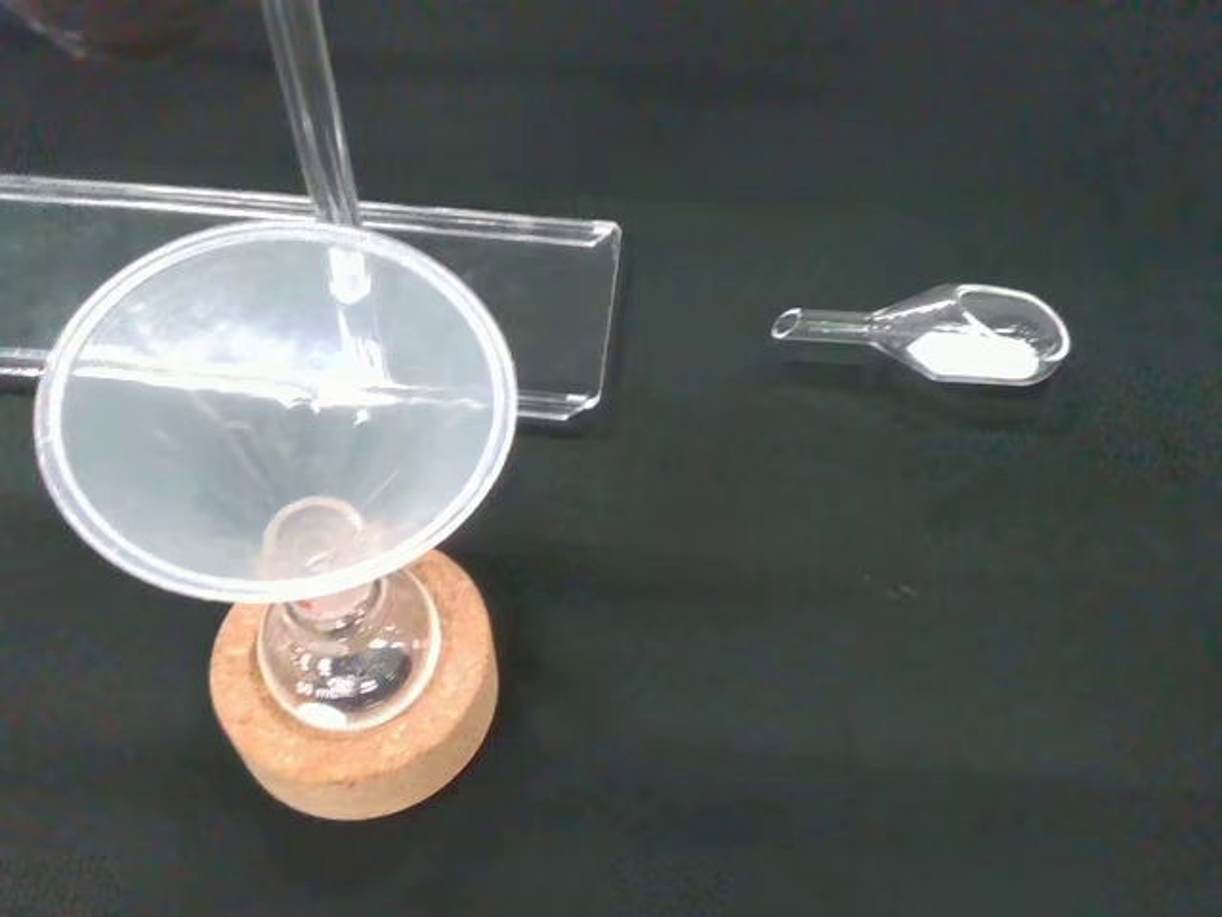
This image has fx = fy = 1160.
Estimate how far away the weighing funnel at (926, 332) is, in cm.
41.9
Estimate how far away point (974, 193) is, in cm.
50.0
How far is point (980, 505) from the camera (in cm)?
40.7
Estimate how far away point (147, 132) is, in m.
0.511
